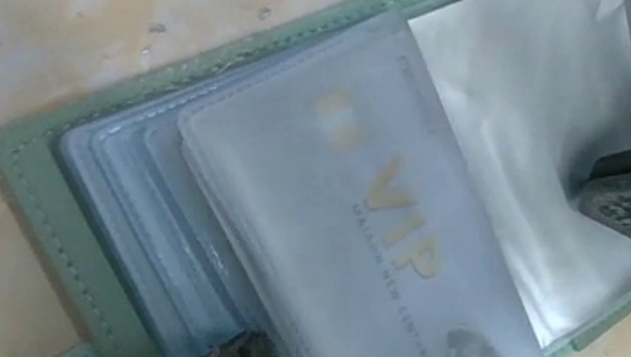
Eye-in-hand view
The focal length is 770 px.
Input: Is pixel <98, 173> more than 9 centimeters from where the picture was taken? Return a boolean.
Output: true
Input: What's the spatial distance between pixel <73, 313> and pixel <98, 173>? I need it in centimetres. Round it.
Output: About 3 centimeters apart.
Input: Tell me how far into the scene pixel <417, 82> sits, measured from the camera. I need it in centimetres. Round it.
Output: Pixel <417, 82> sits about 17 centimeters away.
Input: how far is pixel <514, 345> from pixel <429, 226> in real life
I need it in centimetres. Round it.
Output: Around 4 centimeters.
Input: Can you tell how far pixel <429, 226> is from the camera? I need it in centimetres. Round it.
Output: Close to 17 centimeters.
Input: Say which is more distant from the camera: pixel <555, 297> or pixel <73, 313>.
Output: Pixel <555, 297> is the farther one.
